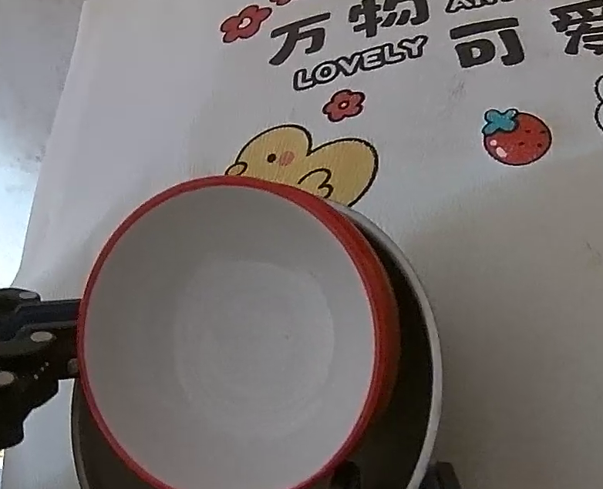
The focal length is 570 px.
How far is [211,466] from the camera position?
137 millimetres

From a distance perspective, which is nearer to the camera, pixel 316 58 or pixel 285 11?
pixel 316 58

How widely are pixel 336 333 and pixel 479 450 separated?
0.073 metres

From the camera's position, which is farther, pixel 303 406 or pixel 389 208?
pixel 389 208

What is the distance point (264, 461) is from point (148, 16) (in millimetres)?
338

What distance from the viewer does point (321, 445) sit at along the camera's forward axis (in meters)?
0.127

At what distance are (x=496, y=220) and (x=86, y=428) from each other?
0.158 meters

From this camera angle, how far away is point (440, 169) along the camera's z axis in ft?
0.729

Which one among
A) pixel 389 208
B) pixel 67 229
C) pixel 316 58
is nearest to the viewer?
pixel 389 208

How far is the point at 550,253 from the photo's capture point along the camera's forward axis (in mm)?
188

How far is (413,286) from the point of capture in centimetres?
13.8

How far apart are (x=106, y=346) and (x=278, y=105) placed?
162mm

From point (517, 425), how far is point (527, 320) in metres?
0.036

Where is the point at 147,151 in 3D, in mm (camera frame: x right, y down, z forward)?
(-85, -52, 304)

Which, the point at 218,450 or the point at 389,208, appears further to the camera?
the point at 389,208

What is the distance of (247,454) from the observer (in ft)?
0.445

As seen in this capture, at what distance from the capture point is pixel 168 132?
303 millimetres

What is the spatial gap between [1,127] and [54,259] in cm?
37.0

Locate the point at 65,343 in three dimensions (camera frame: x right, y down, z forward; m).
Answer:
(-0.071, 0.027, 0.159)

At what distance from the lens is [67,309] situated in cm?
18.7

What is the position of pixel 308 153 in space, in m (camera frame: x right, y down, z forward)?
(0.003, -0.041, 0.253)

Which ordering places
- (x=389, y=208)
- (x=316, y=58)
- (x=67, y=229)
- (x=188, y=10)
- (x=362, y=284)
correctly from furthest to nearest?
(x=188, y=10), (x=67, y=229), (x=316, y=58), (x=389, y=208), (x=362, y=284)

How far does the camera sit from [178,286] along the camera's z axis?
0.154 m
